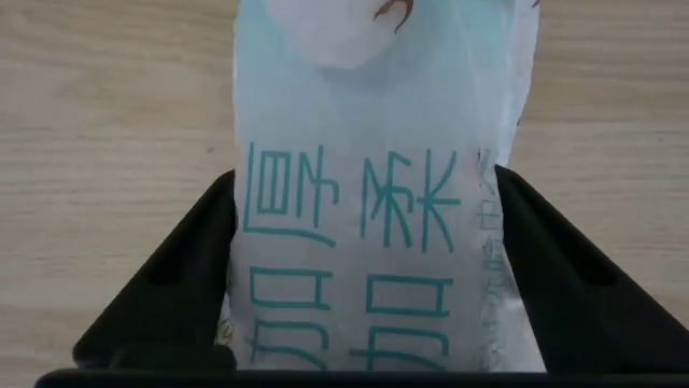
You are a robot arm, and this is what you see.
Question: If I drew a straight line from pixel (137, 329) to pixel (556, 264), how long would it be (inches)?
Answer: Around 3.6 inches, point to point.

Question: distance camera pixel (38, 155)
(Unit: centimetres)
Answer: Roughly 16.7 centimetres from the viewpoint.

